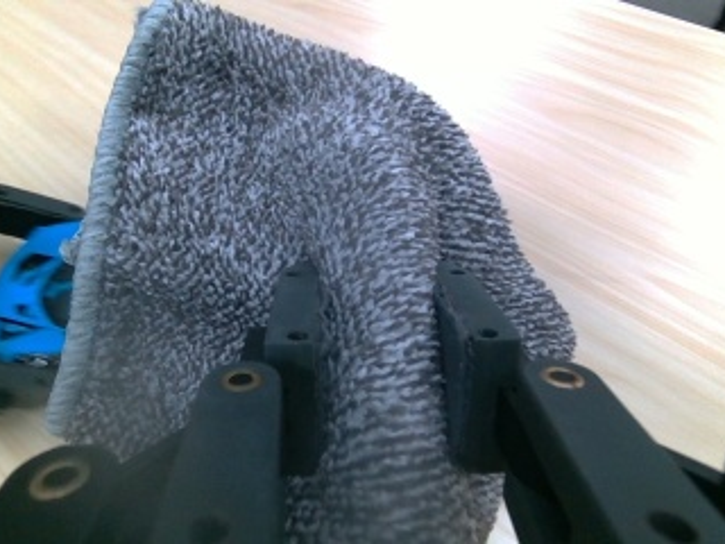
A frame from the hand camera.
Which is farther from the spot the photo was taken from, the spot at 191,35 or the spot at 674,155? The spot at 674,155.
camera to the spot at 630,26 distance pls 290 millimeters.
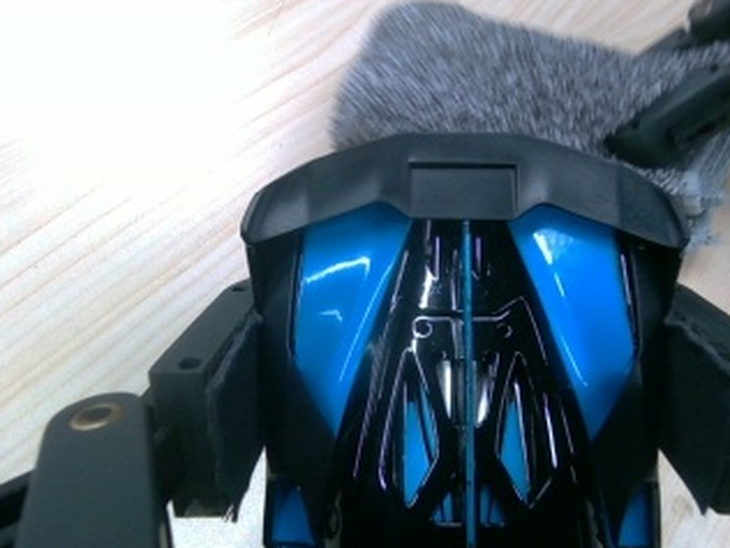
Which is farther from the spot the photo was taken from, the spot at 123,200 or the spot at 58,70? The spot at 58,70.
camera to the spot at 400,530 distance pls 74 millimeters.
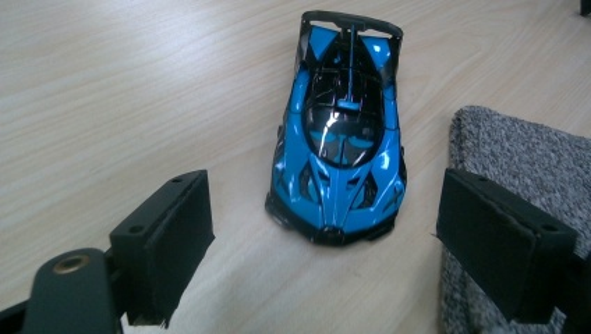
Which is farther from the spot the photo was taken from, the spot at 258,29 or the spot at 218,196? The spot at 258,29.
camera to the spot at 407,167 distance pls 184 millimeters.
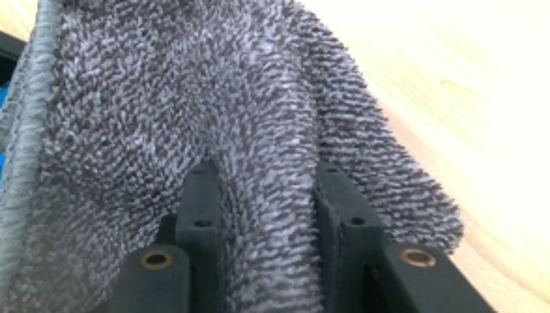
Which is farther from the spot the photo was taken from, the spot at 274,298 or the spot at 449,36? The spot at 449,36.
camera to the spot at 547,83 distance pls 201 millimeters.
